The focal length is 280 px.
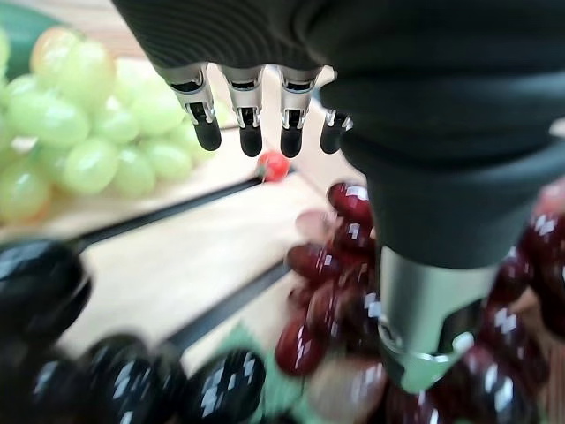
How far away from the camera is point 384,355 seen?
9.2 cm

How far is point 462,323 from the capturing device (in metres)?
0.076

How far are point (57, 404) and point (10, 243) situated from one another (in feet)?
0.211

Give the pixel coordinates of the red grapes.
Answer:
(327, 292)

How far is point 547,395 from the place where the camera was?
0.118 metres

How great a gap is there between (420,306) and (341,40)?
0.067 m

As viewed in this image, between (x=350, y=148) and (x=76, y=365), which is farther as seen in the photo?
(x=76, y=365)

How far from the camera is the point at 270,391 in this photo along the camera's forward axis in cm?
13.4

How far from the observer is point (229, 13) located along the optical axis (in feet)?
0.215

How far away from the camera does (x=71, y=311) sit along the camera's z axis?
0.371ft

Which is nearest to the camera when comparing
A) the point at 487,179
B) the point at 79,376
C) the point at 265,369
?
the point at 487,179

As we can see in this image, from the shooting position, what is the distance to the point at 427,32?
4.3 cm

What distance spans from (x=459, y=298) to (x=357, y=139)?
4.8 centimetres

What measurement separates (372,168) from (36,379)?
0.365ft

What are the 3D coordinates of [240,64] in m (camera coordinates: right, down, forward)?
(-0.016, -0.053, 0.090)

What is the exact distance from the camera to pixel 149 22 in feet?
0.233

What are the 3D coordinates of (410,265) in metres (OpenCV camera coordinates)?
(0.031, 0.010, 0.071)

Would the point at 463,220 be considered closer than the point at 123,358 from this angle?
Yes
